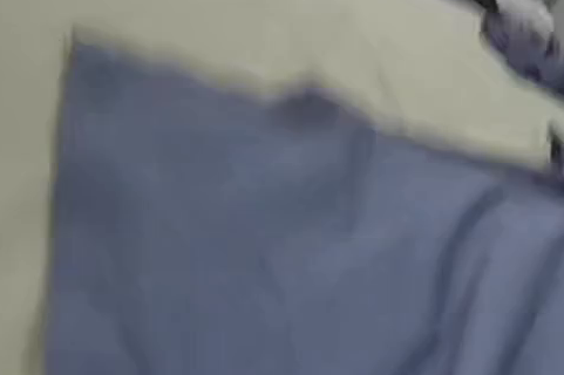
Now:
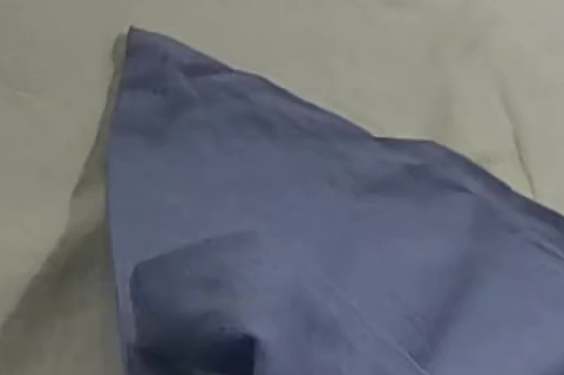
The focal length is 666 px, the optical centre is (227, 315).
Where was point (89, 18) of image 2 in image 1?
[28, 50]
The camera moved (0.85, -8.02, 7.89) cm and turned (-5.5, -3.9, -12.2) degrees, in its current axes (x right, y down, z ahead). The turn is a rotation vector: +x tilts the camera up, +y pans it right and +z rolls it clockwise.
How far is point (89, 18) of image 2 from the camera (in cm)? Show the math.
Same point in image 1: (28, 50)
Lens distortion: too large to triangulate
Depth ≈ 29.3 cm
